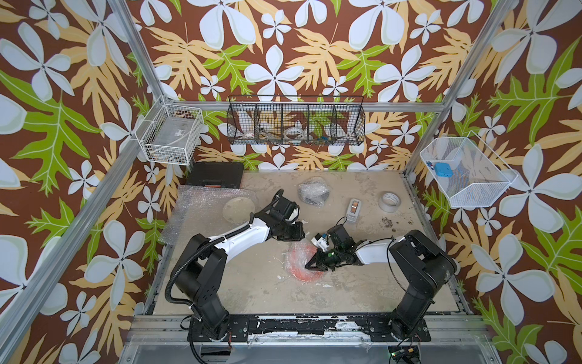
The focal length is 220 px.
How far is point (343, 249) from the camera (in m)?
0.767
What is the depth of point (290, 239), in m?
0.799
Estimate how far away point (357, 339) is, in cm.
75.0
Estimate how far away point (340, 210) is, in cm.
106.9
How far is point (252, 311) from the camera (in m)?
0.799
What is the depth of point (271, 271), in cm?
89.3
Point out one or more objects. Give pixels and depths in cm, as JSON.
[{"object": "black plastic case", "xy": [222, 174], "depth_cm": 121.0}, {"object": "black base rail", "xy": [287, 328], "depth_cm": 76.5}]
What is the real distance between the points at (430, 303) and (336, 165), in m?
0.815
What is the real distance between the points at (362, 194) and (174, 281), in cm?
94.6
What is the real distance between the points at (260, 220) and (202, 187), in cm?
57.4
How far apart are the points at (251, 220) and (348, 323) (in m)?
0.514
